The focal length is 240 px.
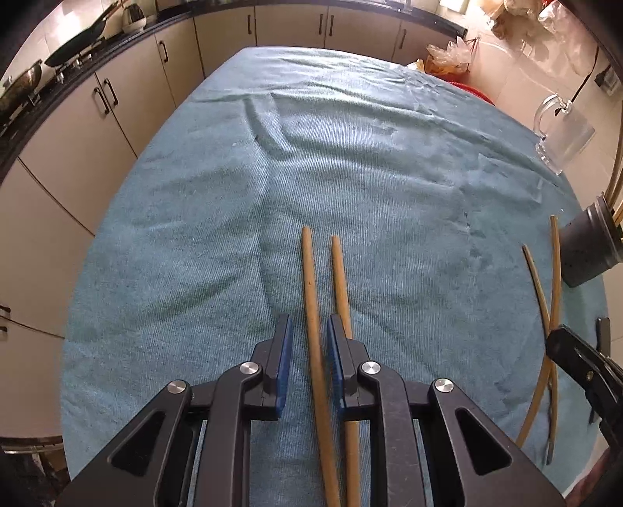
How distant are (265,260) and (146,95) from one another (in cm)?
112.1

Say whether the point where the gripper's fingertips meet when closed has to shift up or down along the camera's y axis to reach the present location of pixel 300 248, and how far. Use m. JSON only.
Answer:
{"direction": "up", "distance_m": 0.042}

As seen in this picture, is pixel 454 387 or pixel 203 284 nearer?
pixel 454 387

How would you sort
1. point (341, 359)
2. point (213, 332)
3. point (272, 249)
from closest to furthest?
point (341, 359), point (213, 332), point (272, 249)

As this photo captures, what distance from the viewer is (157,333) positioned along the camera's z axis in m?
0.118

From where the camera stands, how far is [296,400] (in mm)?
112

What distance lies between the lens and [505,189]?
19.5cm

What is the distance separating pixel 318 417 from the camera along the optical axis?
0.348 feet

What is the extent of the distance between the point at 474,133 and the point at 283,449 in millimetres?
384

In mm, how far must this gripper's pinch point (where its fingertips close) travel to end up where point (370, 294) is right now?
40

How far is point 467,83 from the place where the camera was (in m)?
0.709

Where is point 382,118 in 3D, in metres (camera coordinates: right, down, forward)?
(0.077, -0.150, 0.215)

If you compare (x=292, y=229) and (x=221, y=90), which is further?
(x=221, y=90)

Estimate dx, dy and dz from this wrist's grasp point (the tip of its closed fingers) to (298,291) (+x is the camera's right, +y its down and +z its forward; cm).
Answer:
(-0.6, -1.7, 0.6)

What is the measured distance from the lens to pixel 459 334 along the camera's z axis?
5.19 inches

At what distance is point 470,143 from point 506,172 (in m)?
0.060

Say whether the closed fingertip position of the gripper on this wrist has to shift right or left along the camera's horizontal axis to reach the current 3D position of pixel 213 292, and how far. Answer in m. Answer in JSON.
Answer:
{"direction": "left", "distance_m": 0.056}

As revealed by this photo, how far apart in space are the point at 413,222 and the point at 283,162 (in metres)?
0.109

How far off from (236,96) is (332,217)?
0.633 ft

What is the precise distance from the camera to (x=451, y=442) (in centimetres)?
4.0

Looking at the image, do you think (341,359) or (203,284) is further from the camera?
(203,284)

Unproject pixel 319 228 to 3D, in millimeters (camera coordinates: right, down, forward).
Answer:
(6, -20, 154)

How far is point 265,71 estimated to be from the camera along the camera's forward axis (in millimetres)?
249

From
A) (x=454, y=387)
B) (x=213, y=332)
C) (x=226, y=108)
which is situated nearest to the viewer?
(x=454, y=387)

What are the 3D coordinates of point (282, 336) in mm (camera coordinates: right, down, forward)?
(-12, 34, 103)

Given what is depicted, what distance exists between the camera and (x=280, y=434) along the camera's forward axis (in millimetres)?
103

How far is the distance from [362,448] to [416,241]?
0.453ft
